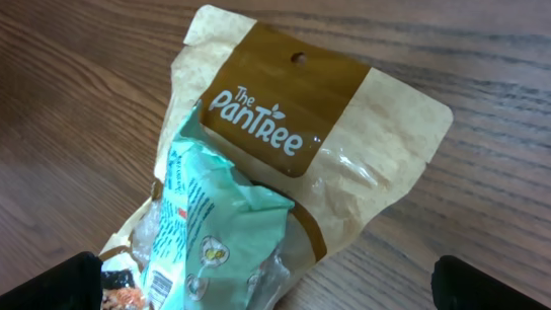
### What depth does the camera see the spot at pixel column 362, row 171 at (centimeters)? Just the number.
14.8

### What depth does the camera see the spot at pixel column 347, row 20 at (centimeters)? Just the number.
16.7

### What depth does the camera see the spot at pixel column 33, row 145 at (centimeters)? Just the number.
29.2

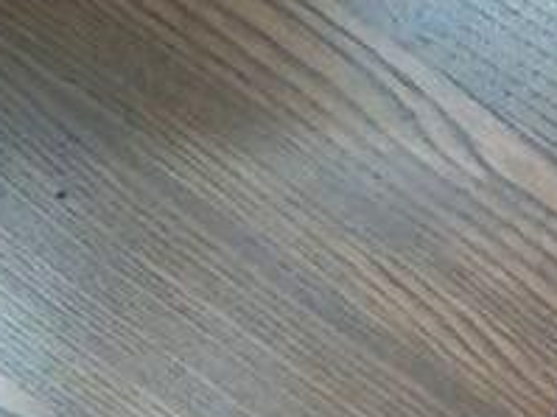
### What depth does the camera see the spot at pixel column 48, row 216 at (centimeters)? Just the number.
28.2

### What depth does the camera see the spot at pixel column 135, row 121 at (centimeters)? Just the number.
27.1

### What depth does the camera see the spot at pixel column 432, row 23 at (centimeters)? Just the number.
26.5

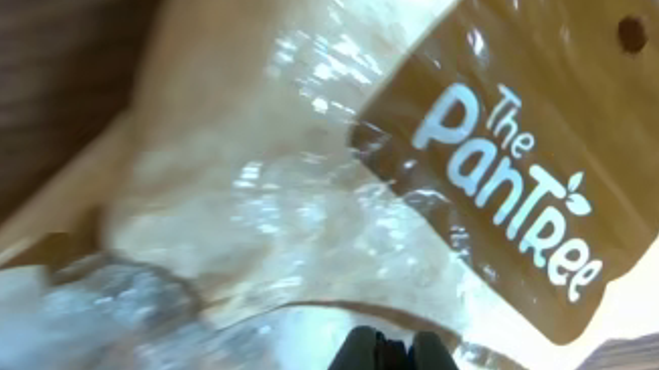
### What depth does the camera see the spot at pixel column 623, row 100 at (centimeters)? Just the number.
12.9

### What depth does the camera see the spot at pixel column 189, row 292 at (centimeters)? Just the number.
13.5

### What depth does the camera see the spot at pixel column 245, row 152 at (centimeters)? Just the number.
12.2

